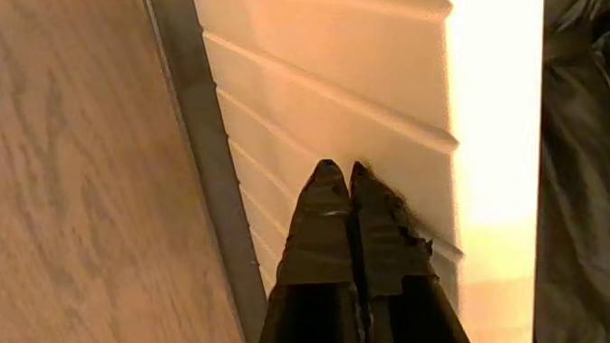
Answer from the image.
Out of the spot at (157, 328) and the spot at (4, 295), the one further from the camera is the spot at (157, 328).
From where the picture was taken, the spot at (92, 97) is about 457 mm away.
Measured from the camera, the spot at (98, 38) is 444 mm away.
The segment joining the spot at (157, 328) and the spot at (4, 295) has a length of 141 mm.
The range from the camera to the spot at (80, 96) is 453 mm.
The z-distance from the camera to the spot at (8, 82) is 428 mm.
